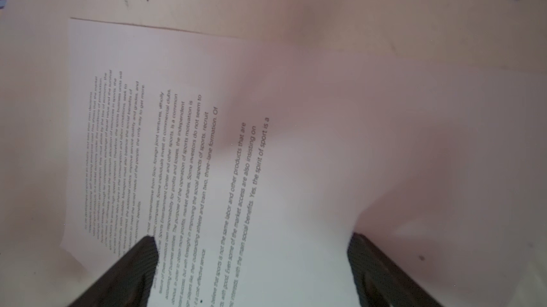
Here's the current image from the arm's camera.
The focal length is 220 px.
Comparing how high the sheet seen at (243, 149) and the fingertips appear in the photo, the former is higher.
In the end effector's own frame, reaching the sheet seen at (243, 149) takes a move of 0.003 meters left, 0.021 meters up and 0.041 meters forward.
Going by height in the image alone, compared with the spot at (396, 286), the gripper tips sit higher.
